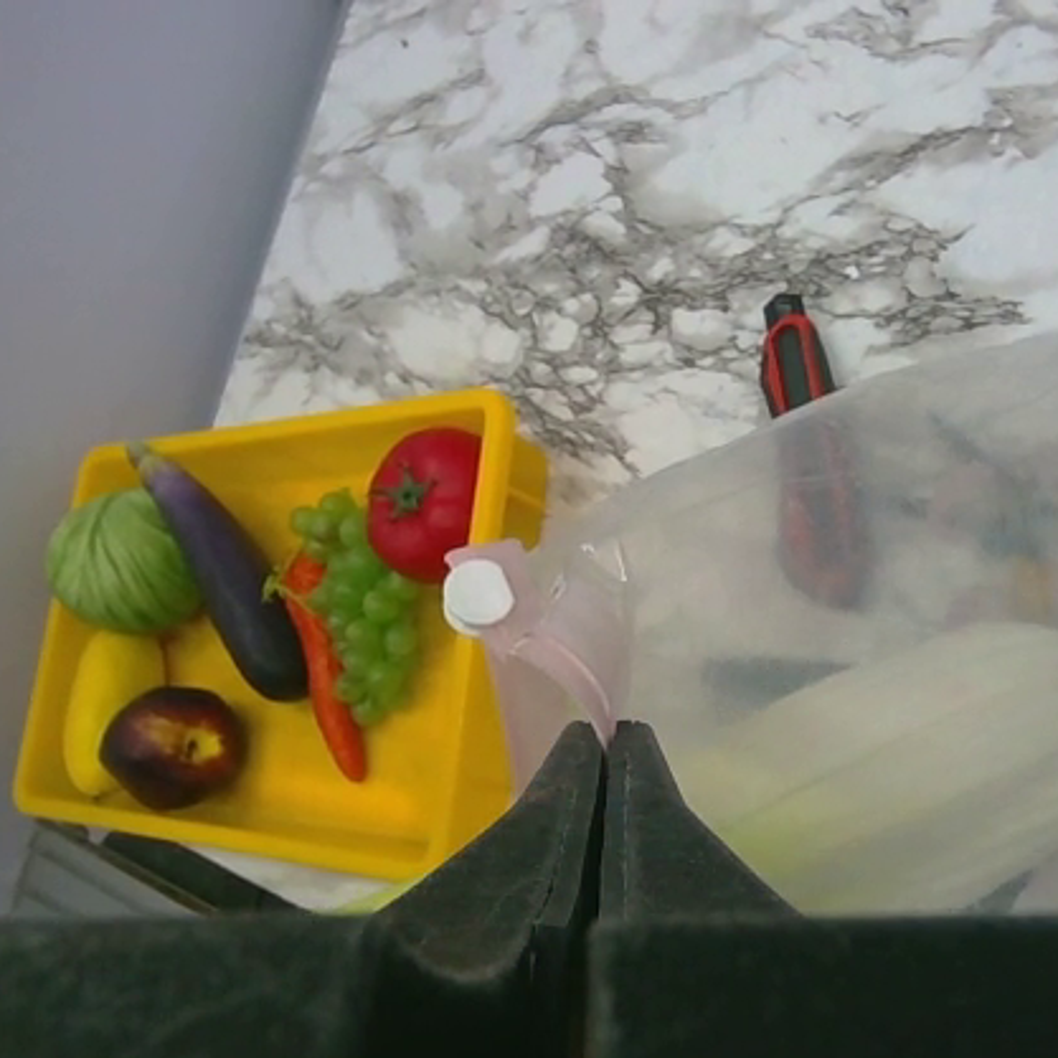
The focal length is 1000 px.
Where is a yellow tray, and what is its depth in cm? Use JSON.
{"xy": [457, 792], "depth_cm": 46.4}
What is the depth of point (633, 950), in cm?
3.4
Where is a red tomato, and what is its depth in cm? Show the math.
Location: (419, 508)
Edge pixels: (409, 576), (431, 428)
Span in pixels = √((431 - 409)² + (576 - 428)²) = 150 px
Actual span ≈ 7.8 cm
Depth = focal length · actual span / span in pixels = 1000 · 7.8 / 150 = 52.0 cm
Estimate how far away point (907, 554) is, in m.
0.457
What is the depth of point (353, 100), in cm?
71.5
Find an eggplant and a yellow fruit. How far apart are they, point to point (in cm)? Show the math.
Eggplant: pixel (227, 559), depth ≈ 59.3 cm
Yellow fruit: pixel (120, 666), depth ≈ 64.1 cm
Difference across the image ≈ 11.2 cm
Depth difference = 64.1 - 59.3 = 4.8 cm
Total distance = √(difference across the image² + depth difference²) = √(11.2² + 4.8²) = 12.2 cm
